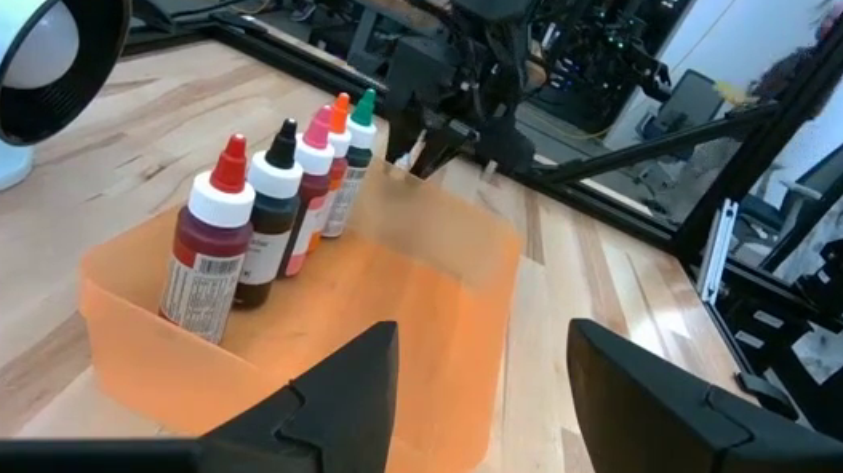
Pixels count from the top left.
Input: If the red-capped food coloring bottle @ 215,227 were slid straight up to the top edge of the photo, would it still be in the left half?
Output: Yes
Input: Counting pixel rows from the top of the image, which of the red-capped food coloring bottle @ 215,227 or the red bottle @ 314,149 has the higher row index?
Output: The red-capped food coloring bottle
